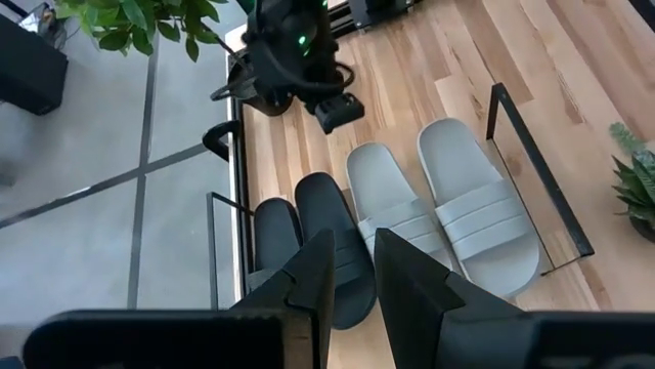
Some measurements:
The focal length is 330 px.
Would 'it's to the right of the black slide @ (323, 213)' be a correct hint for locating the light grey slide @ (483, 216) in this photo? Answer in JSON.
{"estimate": "yes"}
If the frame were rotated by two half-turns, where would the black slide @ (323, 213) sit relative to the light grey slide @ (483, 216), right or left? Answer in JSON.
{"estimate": "left"}
